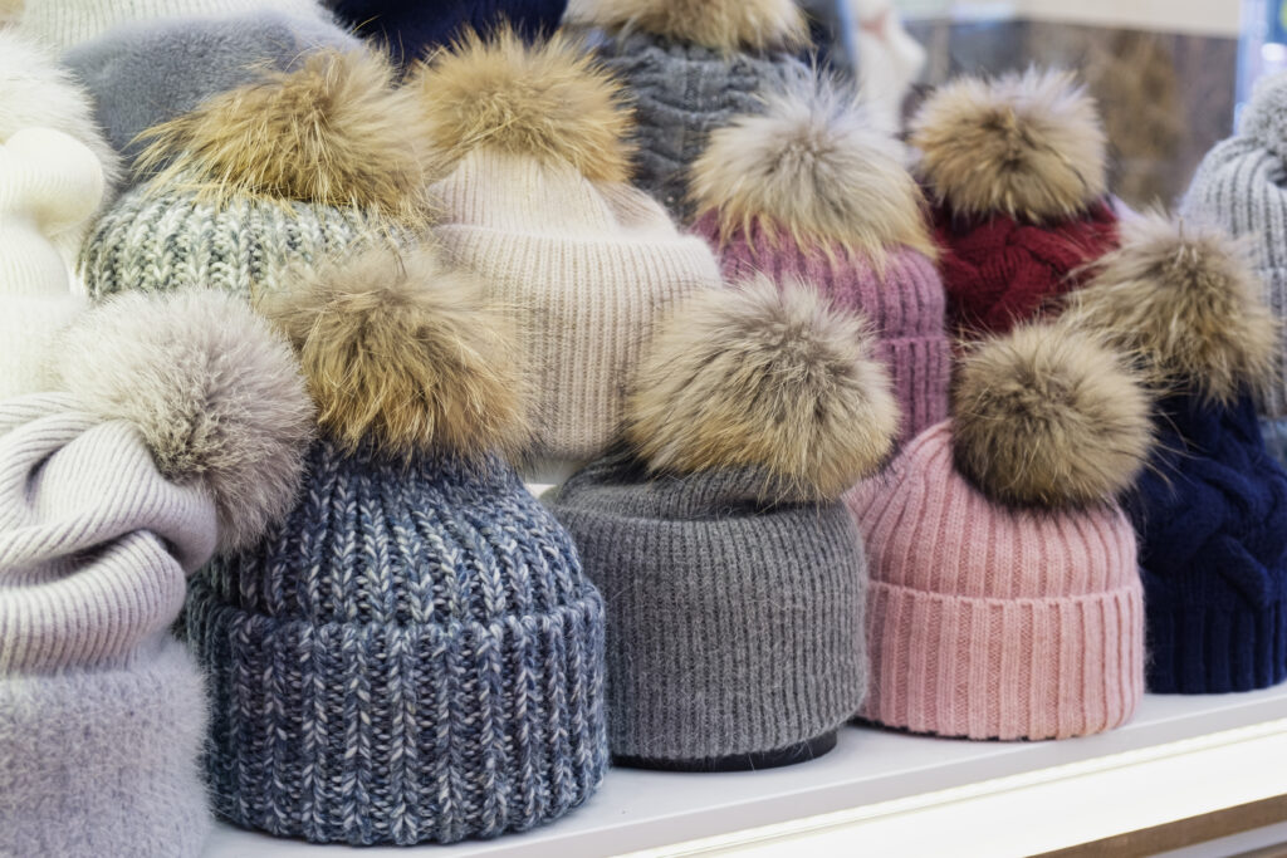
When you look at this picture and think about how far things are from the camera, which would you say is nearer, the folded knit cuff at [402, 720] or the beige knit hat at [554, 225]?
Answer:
The folded knit cuff
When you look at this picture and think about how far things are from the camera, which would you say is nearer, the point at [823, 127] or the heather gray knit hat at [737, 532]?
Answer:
The heather gray knit hat at [737, 532]
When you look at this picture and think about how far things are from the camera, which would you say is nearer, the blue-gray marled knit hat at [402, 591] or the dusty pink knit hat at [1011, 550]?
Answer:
The blue-gray marled knit hat
